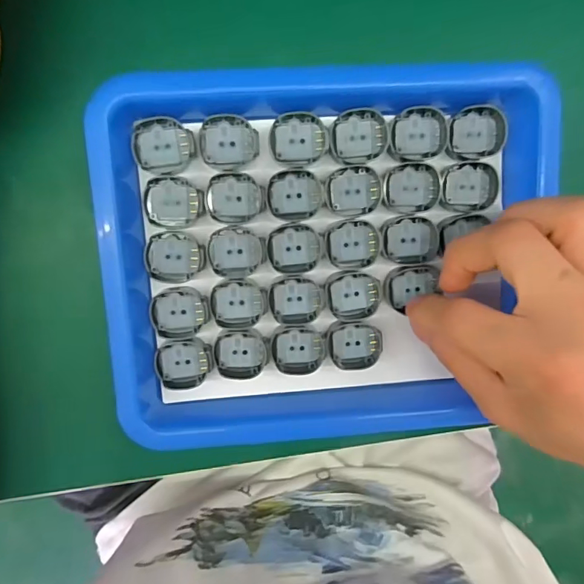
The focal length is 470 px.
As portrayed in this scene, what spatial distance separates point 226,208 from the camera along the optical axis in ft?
0.761

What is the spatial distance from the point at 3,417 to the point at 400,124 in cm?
25.3

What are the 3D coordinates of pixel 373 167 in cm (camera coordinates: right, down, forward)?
(4.0, -6.1, 23.3)

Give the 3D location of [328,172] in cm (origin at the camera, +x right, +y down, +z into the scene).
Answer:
(1.8, -5.9, 23.2)

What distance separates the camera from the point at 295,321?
0.243 meters

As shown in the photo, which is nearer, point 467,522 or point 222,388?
point 222,388

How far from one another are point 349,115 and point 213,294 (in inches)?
4.34

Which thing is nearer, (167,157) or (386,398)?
(167,157)

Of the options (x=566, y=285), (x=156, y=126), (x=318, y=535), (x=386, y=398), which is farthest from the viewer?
(x=318, y=535)

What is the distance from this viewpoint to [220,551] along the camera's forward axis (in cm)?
27.7

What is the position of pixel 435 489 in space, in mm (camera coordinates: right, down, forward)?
(104, 143, 343)

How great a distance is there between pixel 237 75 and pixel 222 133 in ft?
0.129

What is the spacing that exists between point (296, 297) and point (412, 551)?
18.3 centimetres

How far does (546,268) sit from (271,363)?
133 millimetres

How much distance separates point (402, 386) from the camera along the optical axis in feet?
0.828

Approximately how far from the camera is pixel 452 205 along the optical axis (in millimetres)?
240

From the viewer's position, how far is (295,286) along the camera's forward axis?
241mm

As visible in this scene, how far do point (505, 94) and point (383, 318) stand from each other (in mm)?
126

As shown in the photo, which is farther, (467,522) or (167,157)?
(467,522)

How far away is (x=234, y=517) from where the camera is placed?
0.983 feet

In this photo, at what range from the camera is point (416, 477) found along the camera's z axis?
0.347 meters

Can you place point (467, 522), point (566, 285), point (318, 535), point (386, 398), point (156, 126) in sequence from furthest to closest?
point (467, 522), point (318, 535), point (386, 398), point (156, 126), point (566, 285)

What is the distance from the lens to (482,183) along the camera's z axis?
239 millimetres
